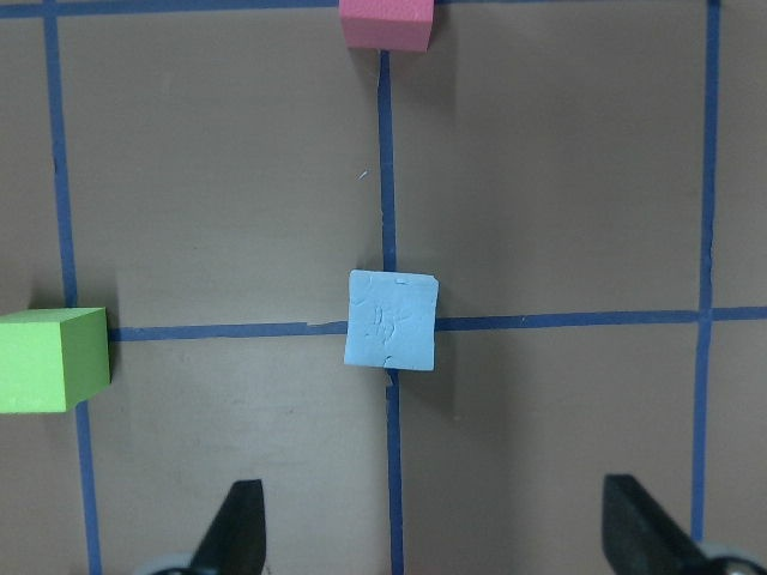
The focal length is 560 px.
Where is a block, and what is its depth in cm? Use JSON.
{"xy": [392, 306], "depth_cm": 36.1}
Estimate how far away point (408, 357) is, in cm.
36.4
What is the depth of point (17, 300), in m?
0.418
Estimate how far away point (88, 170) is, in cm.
40.9
